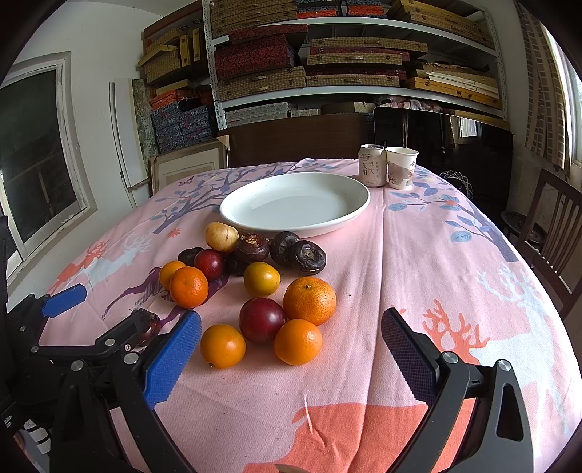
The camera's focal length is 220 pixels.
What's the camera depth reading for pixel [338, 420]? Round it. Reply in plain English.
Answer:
Close to 12 centimetres.
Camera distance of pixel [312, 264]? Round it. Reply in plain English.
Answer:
Maybe 24 centimetres.
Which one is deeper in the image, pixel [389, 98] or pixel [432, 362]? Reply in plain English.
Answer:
My answer is pixel [389, 98].
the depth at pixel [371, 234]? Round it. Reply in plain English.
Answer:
The camera is 31 centimetres from pixel [371, 234].
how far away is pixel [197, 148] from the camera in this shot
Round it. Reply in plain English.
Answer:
125 centimetres from the camera.
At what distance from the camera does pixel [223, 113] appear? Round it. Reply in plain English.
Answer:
Around 119 centimetres.
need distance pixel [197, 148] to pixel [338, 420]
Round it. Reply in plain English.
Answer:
About 151 centimetres, straight-line.
